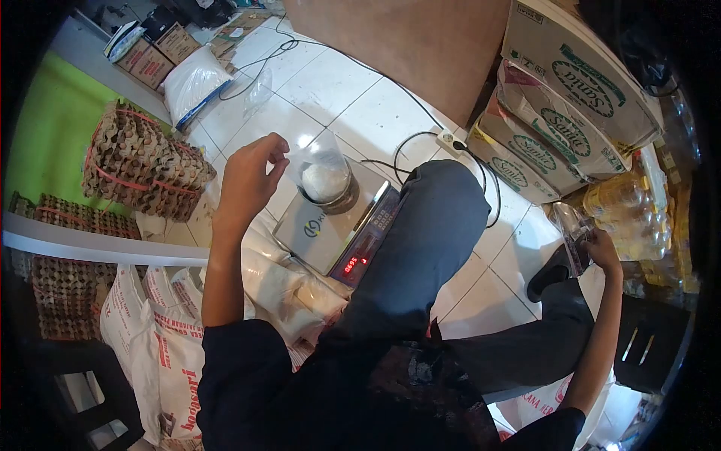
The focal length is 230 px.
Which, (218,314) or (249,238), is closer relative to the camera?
(218,314)

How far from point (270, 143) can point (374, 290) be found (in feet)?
0.805

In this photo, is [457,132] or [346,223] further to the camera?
[457,132]

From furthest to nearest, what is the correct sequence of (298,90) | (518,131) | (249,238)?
(298,90)
(249,238)
(518,131)

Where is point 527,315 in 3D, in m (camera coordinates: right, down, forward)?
(0.611, 0.330, 0.606)

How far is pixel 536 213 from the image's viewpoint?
66.4 cm

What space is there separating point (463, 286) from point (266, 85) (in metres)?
1.252

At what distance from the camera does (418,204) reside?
263mm

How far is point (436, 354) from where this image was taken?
0.376 m

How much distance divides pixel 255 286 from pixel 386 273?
1.407ft

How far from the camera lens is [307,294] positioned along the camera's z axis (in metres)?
0.658

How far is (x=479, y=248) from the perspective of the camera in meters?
0.700

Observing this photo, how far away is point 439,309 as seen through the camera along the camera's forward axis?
2.269ft

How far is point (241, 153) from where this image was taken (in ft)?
0.822

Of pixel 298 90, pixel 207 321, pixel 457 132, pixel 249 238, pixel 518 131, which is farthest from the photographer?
pixel 298 90

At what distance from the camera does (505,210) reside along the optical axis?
0.697m

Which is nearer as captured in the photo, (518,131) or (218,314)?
(218,314)

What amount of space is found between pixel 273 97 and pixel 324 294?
36.08 inches

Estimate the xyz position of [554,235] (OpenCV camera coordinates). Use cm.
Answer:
(76.6, 4.5, 64.1)

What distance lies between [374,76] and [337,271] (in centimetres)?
82.3

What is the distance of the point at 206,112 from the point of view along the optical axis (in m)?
1.037

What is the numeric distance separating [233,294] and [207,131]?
1.131 m

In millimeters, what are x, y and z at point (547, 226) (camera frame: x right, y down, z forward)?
(727, 10, 653)
